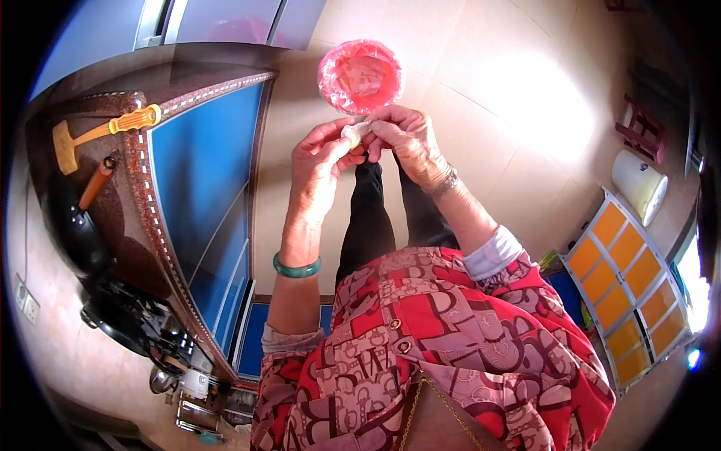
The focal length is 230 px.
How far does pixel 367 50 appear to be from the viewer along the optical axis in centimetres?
53.8

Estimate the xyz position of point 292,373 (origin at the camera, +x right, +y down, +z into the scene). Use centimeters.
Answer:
(-8.1, 17.2, 22.1)

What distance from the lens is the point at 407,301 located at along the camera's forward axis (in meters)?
0.228

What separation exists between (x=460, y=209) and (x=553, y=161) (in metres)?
1.317

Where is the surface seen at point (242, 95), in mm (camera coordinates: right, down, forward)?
(-382, -413, 583)

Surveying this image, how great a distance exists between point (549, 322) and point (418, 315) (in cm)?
14.6

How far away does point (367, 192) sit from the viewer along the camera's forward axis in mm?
797

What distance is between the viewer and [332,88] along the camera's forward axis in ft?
2.029

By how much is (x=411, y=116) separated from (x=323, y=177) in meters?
0.126

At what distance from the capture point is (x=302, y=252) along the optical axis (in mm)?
278

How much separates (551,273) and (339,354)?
240.0 cm

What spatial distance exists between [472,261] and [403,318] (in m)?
0.144

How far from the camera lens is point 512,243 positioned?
0.260 metres

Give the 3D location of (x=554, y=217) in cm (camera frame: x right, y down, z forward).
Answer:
(146.9, -6.1, 131.2)

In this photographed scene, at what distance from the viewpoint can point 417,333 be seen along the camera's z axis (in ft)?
0.596

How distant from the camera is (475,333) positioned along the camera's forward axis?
0.170 m

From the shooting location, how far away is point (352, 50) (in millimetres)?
546

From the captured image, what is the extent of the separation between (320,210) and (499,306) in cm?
22.9
